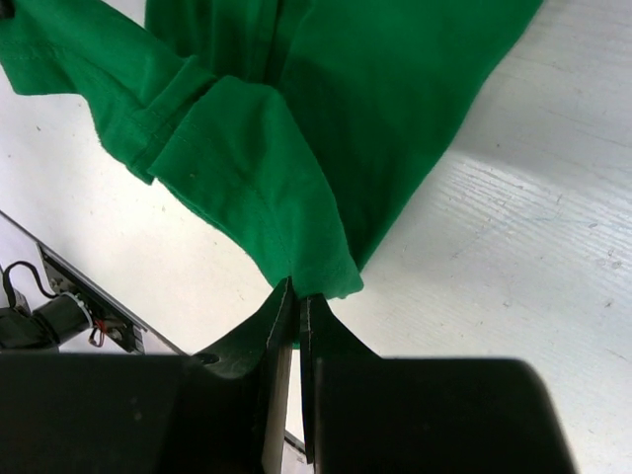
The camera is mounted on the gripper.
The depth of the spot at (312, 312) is 0.11m.
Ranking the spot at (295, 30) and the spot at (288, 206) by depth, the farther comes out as the spot at (295, 30).
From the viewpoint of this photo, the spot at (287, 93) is 0.22m away.
